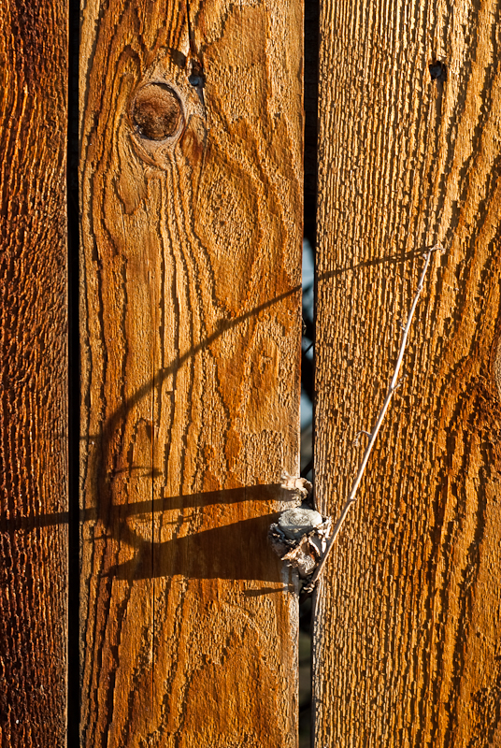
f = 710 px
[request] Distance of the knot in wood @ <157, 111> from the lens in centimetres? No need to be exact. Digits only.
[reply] 45
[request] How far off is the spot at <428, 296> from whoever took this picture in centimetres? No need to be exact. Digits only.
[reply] 46
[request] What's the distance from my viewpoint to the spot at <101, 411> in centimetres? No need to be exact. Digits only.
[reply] 46
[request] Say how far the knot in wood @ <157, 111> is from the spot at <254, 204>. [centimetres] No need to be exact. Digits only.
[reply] 9
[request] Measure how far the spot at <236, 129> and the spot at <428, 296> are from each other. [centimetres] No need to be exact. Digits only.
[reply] 16
